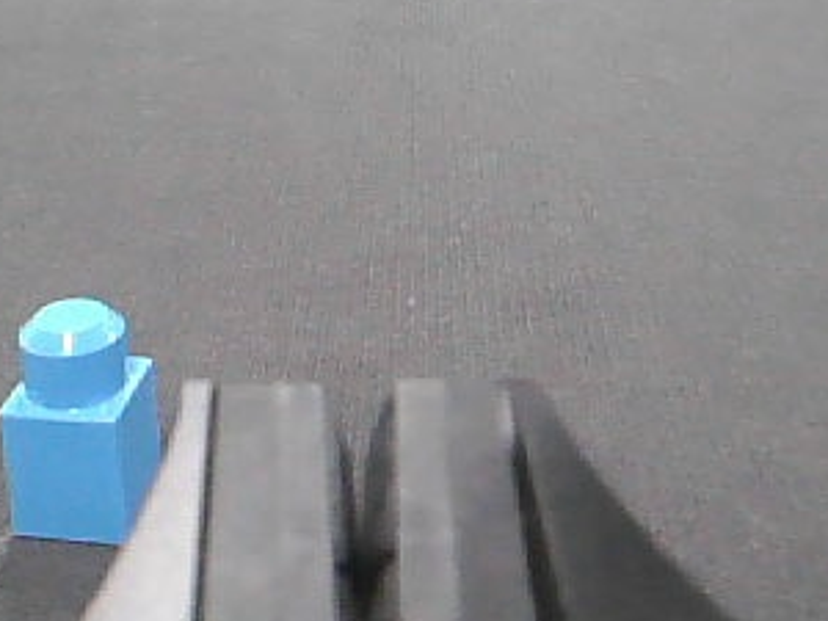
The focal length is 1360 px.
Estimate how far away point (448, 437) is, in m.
0.104
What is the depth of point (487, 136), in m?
0.614
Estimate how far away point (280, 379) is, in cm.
43.1
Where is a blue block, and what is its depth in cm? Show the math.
Position in the image: (84, 431)
Endpoints: (81, 299), (81, 542)
Apparent size = 542 - 299 = 243 px
Actual size: about 6.4 cm
Distance from the camera = focal length * actual size / apparent size = 1360 * 6.4 / 243 = 35.8 cm
